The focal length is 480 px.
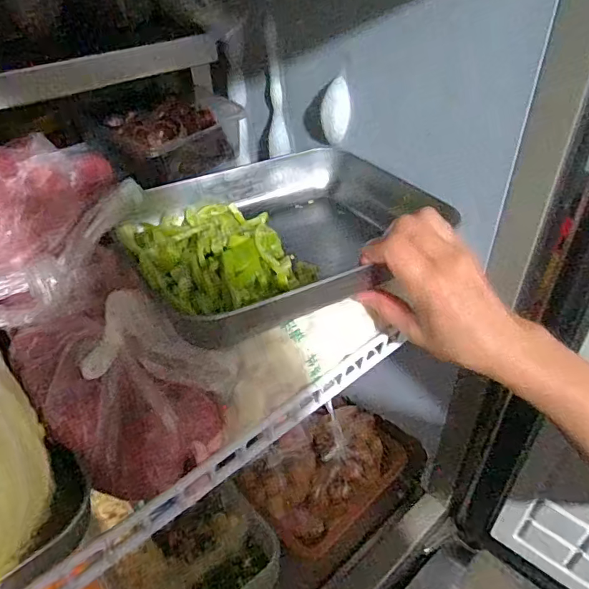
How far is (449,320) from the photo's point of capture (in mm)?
314

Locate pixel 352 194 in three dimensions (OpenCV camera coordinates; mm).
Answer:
(57, -98, 472)

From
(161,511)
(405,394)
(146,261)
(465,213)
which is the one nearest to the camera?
(161,511)

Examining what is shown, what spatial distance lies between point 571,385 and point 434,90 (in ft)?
0.813

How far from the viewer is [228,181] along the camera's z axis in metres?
0.450

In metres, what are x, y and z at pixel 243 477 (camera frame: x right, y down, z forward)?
(-0.059, 0.210, 0.553)

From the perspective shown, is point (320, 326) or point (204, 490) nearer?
point (204, 490)

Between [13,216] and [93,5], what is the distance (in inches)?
9.14

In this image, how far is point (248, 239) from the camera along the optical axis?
0.385 metres

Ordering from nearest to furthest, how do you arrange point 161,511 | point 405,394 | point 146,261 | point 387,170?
1. point 161,511
2. point 146,261
3. point 387,170
4. point 405,394

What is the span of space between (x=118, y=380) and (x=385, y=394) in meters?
0.390

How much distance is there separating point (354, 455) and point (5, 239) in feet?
1.478

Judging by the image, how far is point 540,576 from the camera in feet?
1.841

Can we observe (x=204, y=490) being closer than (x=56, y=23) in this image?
Yes

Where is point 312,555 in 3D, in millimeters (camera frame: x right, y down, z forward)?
(22, 315, 581)

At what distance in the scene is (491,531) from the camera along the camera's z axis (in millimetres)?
588

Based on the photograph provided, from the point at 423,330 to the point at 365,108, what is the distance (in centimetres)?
22.8

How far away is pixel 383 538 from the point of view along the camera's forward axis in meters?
0.614

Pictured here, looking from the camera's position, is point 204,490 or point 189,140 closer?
point 204,490

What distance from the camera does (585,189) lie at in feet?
1.118

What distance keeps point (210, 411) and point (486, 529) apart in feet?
1.493

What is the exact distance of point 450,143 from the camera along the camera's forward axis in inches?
15.78

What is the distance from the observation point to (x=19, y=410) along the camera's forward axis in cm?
27.9
